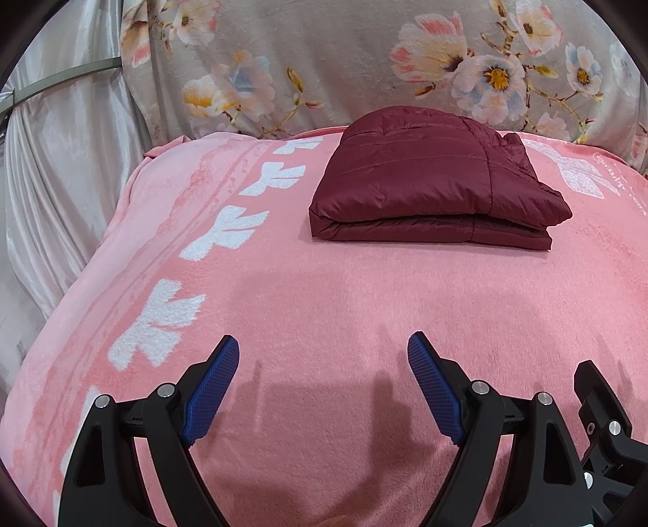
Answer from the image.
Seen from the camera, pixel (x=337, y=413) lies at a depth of 12cm.
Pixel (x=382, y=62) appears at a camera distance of 38cm.
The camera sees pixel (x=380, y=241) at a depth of 23cm.
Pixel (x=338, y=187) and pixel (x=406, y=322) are 14cm apart.
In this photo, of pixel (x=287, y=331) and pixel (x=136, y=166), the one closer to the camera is pixel (x=287, y=331).
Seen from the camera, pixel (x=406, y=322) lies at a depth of 16cm.
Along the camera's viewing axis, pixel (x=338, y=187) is 22cm out.
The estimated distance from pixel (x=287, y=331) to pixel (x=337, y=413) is 7cm.
